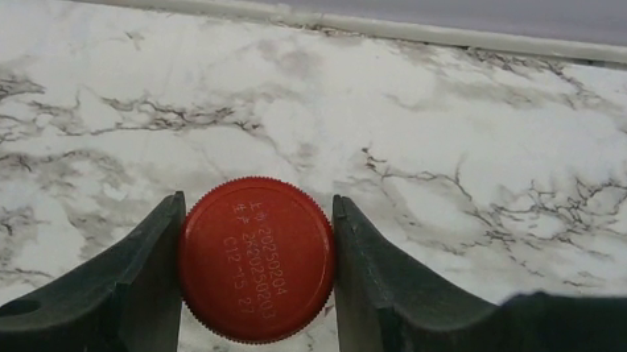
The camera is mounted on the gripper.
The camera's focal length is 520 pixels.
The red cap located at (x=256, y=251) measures 0.04 m across.
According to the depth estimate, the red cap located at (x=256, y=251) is 0.12 m from the camera.
